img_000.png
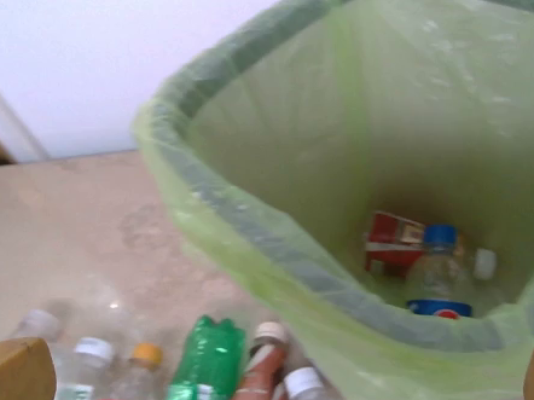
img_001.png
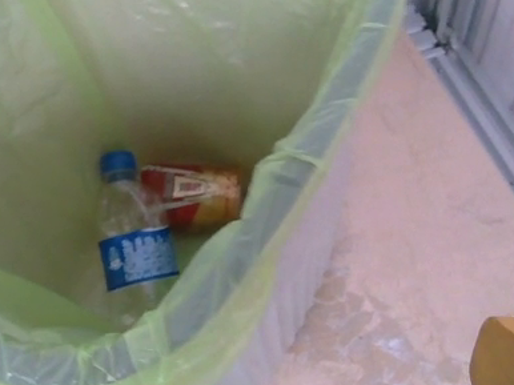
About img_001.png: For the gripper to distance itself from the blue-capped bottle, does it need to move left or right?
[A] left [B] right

B

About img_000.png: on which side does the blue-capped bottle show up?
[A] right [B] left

A

